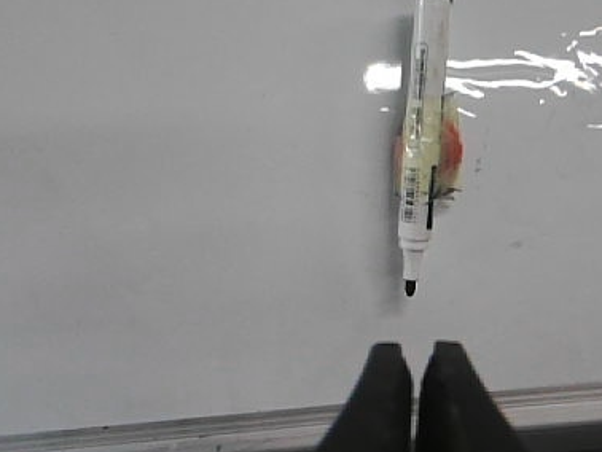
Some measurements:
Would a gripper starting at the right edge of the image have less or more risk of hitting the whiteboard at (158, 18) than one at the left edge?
Less
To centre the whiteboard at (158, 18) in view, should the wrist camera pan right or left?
Left
